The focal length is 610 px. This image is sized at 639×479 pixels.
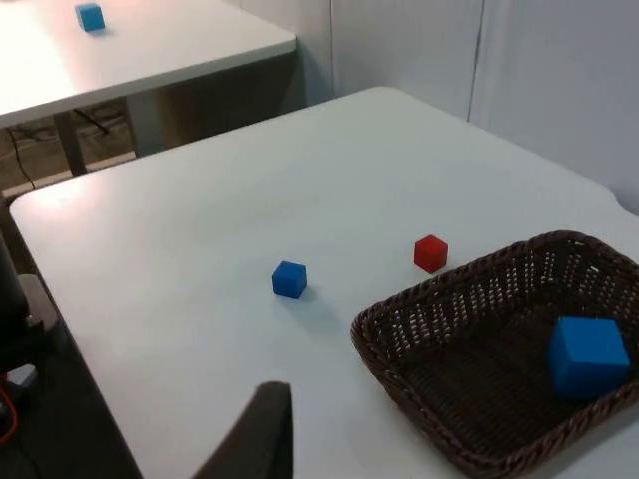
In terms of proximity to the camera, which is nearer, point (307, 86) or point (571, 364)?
point (571, 364)

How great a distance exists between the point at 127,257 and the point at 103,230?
7.4cm

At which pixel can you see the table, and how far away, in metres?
(178, 210), 0.833 metres

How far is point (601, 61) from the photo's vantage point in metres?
0.784

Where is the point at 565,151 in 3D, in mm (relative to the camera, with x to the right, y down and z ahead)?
(352, -126, 886)

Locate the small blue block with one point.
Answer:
(288, 279)

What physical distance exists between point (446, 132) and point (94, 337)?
2.102ft

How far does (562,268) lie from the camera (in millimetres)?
649

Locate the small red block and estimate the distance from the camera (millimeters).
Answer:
(430, 253), 693 millimeters

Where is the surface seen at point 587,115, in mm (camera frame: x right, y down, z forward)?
(359, -166, 832)

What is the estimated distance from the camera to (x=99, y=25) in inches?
58.93

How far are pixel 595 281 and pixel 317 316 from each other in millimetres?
287

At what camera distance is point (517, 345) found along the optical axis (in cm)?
59.7

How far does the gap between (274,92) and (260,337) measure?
100.8 cm

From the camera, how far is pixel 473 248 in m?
0.744

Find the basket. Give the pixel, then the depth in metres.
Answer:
(489, 371), 0.571 metres

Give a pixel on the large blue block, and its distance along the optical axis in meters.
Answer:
(587, 356), 0.511 meters

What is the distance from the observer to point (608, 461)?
49.9 cm

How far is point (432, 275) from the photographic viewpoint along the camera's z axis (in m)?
0.706

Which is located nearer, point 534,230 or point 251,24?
point 534,230

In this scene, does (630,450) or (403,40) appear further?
(403,40)

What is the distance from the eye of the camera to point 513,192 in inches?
33.41
